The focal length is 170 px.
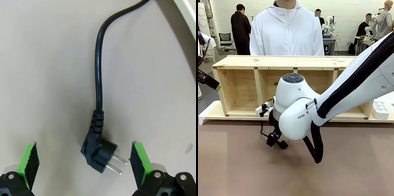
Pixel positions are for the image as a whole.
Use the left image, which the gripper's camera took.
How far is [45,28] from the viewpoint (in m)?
0.186

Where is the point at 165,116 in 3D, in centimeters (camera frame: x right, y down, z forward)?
(9.1, 2.5, 21.7)

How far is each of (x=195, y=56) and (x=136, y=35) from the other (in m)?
0.099

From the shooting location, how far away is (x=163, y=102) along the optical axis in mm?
215

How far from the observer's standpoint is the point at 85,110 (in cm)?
19.9

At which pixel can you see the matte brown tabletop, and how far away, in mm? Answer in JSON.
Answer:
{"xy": [0, 54], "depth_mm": 178}

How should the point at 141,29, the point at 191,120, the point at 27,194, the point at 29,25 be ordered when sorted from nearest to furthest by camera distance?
the point at 27,194
the point at 29,25
the point at 141,29
the point at 191,120

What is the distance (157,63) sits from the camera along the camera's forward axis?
0.211m

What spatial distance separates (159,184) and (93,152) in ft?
0.339

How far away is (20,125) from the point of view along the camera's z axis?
187mm

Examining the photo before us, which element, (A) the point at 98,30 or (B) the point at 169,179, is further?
(A) the point at 98,30

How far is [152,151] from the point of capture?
217 millimetres

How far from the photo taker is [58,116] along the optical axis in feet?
0.637

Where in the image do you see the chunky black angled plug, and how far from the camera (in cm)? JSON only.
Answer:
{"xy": [95, 151], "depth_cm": 17.7}

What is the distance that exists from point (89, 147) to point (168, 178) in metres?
0.100

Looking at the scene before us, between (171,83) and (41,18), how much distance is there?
18.5 cm

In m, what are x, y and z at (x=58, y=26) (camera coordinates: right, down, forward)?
(-0.045, -0.086, 0.188)

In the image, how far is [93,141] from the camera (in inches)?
6.94

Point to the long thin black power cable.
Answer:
[99,77]

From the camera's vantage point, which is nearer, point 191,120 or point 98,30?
point 98,30
